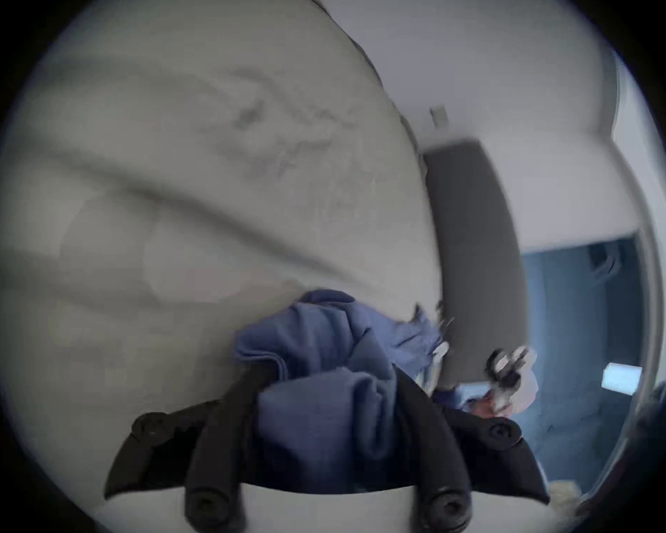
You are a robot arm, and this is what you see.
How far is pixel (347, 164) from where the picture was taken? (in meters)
~0.228 meters
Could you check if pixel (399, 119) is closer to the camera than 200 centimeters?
yes
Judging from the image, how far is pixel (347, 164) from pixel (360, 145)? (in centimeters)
~8.1 centimeters
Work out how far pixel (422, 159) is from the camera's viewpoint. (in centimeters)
~124.0 centimeters
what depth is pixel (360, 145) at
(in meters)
~0.274 meters
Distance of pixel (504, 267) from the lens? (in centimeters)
~79.3 centimeters
